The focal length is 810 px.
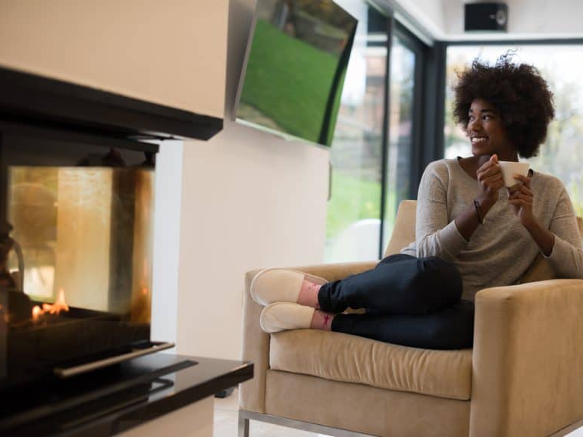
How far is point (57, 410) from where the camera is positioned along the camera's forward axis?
1262 mm

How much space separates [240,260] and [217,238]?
25 centimetres

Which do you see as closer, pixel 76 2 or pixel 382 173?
pixel 76 2

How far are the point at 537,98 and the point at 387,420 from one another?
1.18m

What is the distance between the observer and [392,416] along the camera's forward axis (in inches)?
81.6

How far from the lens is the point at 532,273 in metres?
2.45

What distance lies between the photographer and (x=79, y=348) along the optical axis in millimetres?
1483

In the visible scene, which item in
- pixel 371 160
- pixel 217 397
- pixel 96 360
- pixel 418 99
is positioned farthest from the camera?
pixel 418 99

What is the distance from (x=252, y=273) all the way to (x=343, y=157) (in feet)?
9.34

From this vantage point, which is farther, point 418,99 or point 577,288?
point 418,99

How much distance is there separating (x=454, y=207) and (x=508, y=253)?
0.68 ft

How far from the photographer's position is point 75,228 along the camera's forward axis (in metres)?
1.51

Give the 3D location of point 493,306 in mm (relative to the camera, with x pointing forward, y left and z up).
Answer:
(1905, -475, -206)

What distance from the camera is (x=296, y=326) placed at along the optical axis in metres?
2.24

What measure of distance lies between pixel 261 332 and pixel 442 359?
542mm

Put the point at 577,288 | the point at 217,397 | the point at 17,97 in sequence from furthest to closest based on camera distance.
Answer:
the point at 217,397 → the point at 577,288 → the point at 17,97

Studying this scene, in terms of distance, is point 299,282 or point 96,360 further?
point 299,282

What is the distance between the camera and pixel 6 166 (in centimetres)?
130

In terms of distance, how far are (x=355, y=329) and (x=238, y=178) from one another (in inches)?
52.7

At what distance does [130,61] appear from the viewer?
1.45 metres

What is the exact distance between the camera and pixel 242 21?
3.31 meters

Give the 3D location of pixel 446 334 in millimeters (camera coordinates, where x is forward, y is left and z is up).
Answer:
(2053, -391, -293)

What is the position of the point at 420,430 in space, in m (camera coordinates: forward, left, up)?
(2.03, -0.32, -0.53)
